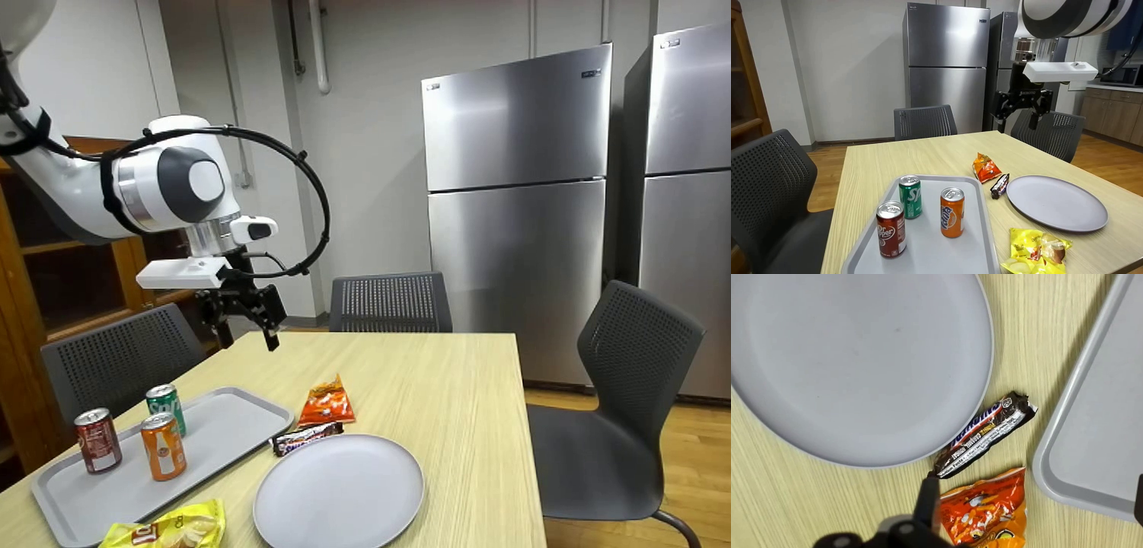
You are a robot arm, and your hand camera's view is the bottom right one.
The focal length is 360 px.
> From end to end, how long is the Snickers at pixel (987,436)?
125 millimeters
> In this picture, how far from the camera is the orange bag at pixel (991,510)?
402 millimeters
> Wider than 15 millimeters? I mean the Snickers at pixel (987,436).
yes
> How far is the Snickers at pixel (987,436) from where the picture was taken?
379 millimeters
